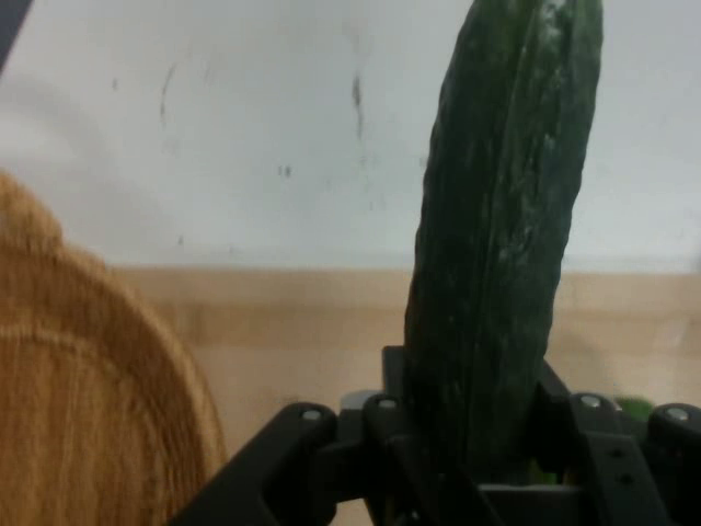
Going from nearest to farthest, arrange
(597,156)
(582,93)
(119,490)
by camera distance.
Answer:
(582,93) < (119,490) < (597,156)

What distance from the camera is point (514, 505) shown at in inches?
4.28

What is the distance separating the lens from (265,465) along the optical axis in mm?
112

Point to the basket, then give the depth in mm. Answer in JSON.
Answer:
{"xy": [88, 395], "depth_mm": 339}

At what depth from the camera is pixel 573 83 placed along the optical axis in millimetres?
125

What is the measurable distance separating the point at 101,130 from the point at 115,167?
25 millimetres

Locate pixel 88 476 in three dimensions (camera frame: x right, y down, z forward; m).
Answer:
(-0.130, 0.106, 0.331)

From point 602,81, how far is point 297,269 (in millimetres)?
209

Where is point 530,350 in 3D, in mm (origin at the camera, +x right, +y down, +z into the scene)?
(38, 19, 140)

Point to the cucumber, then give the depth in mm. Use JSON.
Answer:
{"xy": [498, 242], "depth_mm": 132}

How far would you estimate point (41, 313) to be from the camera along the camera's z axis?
0.347 meters

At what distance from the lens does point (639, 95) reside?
0.384 metres

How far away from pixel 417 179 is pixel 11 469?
0.854 ft

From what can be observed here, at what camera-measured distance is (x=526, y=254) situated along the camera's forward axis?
0.133 metres

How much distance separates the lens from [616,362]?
33.9 cm

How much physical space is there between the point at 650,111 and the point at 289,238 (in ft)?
0.715

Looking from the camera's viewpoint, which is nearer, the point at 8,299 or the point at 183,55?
the point at 8,299

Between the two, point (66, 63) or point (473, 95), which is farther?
point (66, 63)

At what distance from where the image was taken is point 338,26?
1.319 ft
